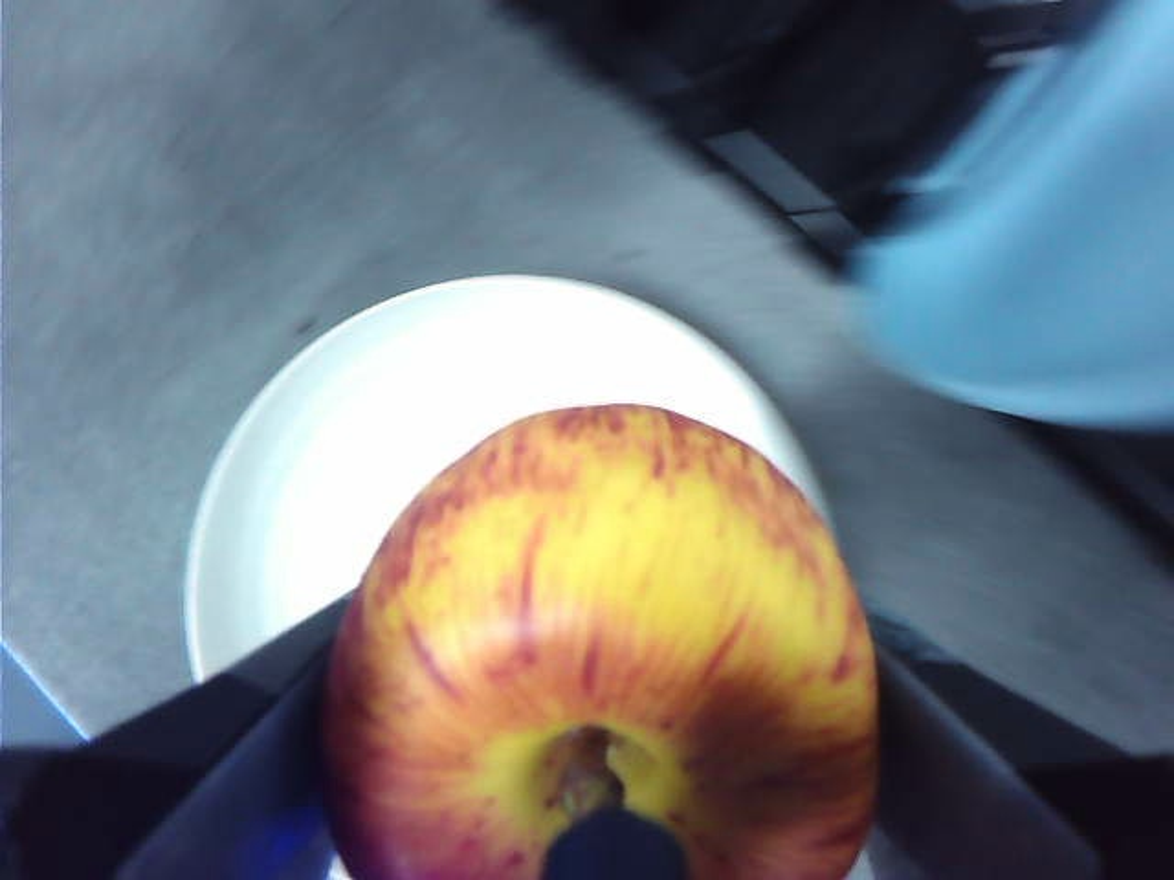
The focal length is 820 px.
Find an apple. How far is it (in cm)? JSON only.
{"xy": [609, 615], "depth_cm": 8.3}
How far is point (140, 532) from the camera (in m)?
0.294
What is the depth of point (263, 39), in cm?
31.8
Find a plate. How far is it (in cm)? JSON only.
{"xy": [364, 417], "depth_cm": 29.5}
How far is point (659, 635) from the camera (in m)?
0.083
